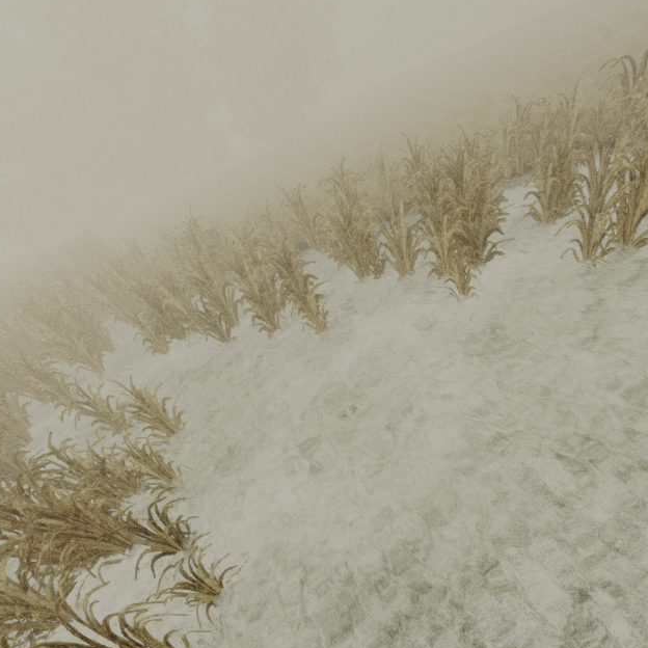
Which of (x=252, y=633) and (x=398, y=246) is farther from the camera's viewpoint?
(x=398, y=246)

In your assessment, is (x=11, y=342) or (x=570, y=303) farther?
(x=11, y=342)

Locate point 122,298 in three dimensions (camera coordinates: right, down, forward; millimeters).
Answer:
(-5963, -761, 9806)

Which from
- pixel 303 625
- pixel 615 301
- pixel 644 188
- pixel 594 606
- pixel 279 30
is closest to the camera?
pixel 594 606

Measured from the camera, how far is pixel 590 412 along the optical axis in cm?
385

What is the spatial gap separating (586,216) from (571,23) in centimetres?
2960

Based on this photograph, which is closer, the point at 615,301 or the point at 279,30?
the point at 615,301

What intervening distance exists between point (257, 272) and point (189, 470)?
3719 millimetres

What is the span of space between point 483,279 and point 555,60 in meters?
16.0

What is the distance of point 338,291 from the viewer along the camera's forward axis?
24.6ft

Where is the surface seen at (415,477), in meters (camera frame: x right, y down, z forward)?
(1.10, 1.83, 4.00)

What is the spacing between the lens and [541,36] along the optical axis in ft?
71.1

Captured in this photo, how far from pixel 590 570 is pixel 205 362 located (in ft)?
21.8

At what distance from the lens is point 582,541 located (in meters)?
3.03

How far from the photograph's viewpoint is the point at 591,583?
2813mm

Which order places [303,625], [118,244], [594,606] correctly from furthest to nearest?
1. [118,244]
2. [303,625]
3. [594,606]

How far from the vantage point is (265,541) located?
13.3ft

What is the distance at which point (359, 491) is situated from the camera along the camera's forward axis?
13.4ft

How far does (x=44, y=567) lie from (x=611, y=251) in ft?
31.1

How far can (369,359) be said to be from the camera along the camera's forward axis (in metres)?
5.63

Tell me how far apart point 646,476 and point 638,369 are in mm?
1392

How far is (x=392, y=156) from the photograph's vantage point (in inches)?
502
